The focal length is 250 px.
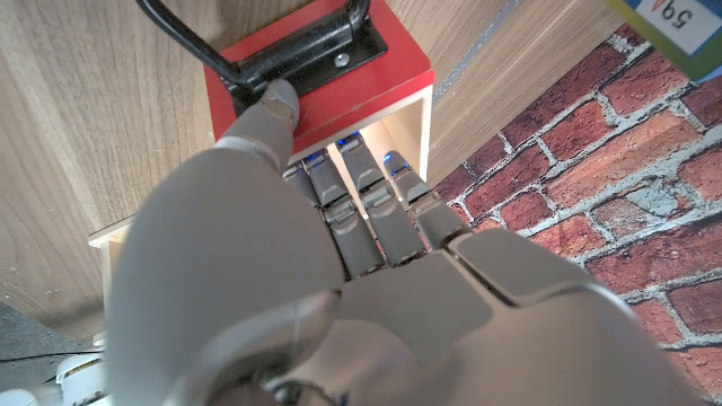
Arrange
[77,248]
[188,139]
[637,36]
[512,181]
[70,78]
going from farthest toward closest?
[512,181]
[637,36]
[77,248]
[188,139]
[70,78]

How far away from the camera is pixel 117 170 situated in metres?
0.23

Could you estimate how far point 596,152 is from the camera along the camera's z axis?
0.41m

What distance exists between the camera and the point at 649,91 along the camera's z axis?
1.187ft

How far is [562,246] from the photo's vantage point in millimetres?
462

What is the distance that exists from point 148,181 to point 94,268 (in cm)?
18.8

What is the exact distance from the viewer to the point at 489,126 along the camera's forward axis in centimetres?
48.8

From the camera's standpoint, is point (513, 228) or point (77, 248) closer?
point (77, 248)

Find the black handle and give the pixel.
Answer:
[244, 62]

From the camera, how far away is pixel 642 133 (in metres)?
0.37

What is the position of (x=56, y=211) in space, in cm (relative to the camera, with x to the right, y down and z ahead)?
(-28.0, 0.1, 23.5)

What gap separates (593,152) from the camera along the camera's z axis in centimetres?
41.2

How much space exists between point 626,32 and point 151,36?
1.961ft

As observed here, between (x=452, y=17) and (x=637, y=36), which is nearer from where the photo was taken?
(x=452, y=17)

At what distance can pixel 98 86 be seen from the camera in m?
0.17

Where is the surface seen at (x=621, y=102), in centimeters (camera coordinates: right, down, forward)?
(40.7, -15.2, 38.3)

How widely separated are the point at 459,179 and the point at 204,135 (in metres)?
0.54

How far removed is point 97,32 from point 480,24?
316 mm
